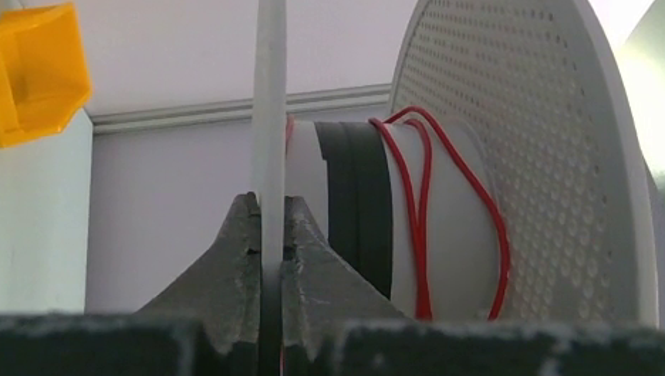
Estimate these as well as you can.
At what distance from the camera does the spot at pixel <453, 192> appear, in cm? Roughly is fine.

Approximately 18 centimeters.

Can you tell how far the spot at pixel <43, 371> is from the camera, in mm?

Approximately 32 millimeters.

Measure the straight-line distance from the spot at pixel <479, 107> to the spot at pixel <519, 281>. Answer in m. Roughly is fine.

Approximately 0.05 meters.

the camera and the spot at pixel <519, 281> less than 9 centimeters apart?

No.

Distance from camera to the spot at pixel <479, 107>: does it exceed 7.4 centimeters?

Yes.

